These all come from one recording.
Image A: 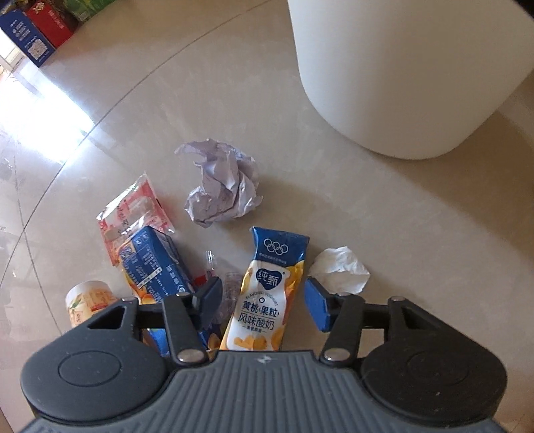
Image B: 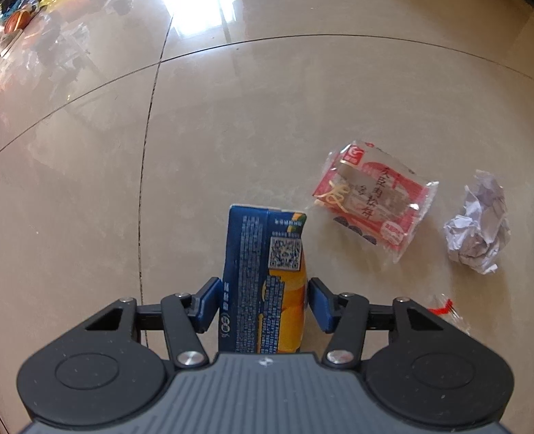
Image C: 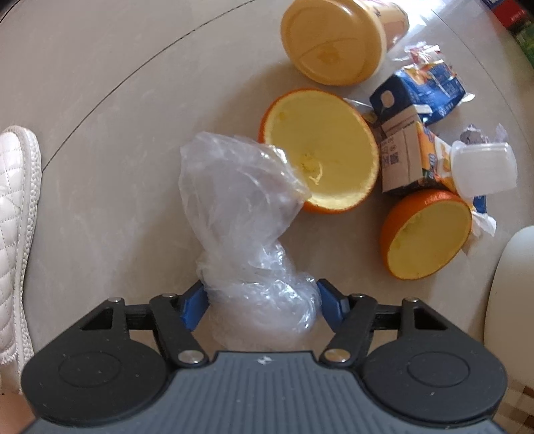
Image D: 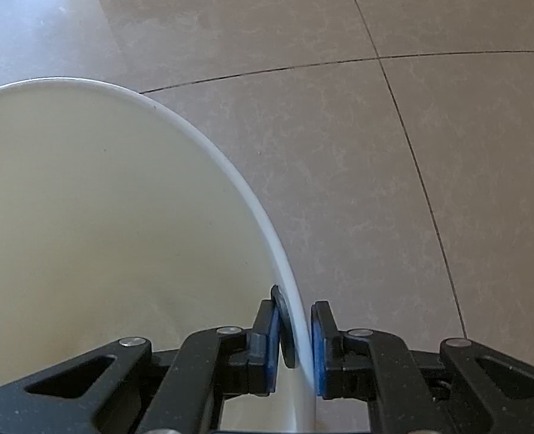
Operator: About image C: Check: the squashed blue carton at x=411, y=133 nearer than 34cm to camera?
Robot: yes
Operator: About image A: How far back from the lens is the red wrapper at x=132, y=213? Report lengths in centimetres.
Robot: 25.1cm
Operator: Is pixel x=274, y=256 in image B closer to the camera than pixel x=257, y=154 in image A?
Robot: yes
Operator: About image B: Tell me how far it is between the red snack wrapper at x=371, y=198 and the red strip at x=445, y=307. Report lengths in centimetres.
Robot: 11.5cm
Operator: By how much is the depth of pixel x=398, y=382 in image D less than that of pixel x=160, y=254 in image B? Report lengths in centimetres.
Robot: 12.4cm
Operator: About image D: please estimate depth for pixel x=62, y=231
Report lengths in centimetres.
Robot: 21.6cm
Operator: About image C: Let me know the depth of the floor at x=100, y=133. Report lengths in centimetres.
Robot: 15.9cm
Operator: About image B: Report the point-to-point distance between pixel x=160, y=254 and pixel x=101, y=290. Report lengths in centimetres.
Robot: 7.3cm
